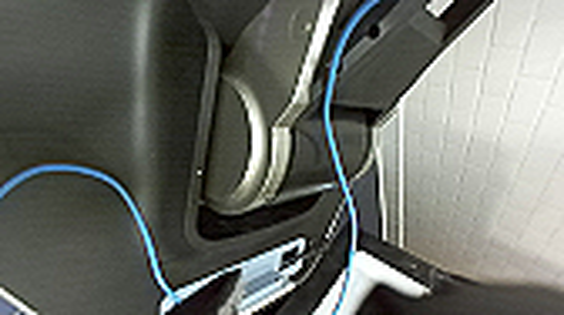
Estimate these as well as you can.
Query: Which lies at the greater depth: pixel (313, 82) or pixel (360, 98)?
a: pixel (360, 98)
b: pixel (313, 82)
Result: a
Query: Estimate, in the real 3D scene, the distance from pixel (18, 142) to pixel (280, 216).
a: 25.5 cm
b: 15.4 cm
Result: a
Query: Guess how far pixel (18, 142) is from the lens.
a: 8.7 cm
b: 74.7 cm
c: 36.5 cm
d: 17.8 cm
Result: d
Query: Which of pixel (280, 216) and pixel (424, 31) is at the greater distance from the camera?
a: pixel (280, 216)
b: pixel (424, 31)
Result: a
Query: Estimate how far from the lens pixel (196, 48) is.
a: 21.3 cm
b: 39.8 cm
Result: a
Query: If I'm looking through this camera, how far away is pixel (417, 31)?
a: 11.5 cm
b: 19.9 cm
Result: b
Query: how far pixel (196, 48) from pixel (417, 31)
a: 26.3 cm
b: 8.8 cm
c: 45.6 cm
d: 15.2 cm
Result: d
